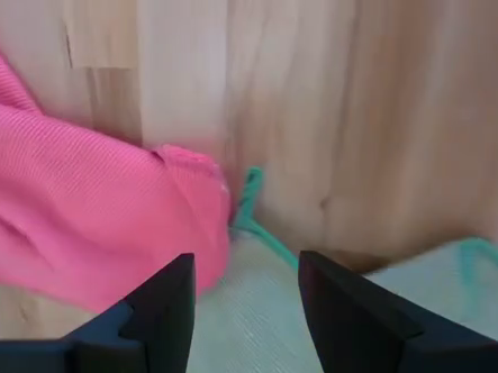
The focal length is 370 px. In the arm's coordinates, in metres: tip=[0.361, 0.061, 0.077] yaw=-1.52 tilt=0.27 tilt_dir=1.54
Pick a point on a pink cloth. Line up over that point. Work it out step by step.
Pink cloth: pixel (69, 210)
Spot straight below the gripper: (275, 191)
Offset right in the image ≈ -0.111 m
Offset up in the image ≈ -0.014 m
Image right, in the arm's axes = (cos(yaw), sin(yaw)) = (cos(-1.52), sin(-1.52)) = (0.051, -0.999)
Image up, in the arm's axes = (-sin(yaw), cos(yaw)) = (0.999, 0.051)
Move = offset right · image right + offset up · image up = -0.111 · (0.051, -0.999) + (-0.014) · (0.999, 0.051) = (-0.020, 0.110) m
New position = tip + move = (0.361, 0.061) + (-0.020, 0.110) = (0.341, 0.171) m
Length of the move = √((-0.020)² + 0.110²) = 0.112 m
Lined up before moving (within 0.02 m)? 0.112 ≥ 0.02, so no
